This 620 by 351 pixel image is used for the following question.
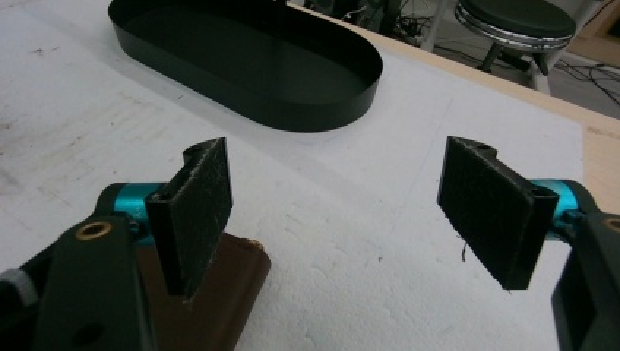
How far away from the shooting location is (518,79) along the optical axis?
1.662 metres

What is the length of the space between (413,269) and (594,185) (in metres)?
0.196

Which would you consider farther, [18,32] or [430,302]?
[18,32]

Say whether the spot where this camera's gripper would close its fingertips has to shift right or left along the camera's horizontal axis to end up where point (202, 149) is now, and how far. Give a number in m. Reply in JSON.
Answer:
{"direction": "left", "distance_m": 0.042}

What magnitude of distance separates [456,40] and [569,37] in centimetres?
120.5

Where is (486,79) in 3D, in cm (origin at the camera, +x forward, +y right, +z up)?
(37.7, 21.1, 11.4)

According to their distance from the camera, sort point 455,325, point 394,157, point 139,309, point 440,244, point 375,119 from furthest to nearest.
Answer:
point 375,119, point 394,157, point 440,244, point 455,325, point 139,309

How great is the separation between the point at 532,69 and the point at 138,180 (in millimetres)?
2031

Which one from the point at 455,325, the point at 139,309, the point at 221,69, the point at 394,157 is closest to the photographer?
the point at 139,309

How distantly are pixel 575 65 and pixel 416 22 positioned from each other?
0.949 meters

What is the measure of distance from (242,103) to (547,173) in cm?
26.3

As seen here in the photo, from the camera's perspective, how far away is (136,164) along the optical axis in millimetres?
227

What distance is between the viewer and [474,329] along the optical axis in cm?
17.4

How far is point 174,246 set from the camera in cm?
7.5

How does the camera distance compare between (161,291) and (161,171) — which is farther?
(161,171)

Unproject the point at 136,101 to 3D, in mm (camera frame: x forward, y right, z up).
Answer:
(272, -149, 63)

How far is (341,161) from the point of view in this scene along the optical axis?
25.0 cm

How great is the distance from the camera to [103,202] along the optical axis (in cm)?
8.2

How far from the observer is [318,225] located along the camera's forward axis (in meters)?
0.209

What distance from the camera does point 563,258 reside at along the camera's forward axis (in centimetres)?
21.1

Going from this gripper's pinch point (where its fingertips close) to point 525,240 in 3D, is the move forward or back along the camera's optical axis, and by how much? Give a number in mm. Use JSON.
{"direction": "back", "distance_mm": 39}

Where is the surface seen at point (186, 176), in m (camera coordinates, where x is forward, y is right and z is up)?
(0.084, -0.032, 0.000)

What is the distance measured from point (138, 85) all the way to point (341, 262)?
0.789ft

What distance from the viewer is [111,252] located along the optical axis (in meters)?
0.062

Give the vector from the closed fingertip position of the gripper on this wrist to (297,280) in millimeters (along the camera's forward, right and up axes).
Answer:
(71, -16, -54)

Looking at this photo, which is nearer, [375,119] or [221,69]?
[375,119]

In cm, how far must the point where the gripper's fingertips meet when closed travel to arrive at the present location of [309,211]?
10.5
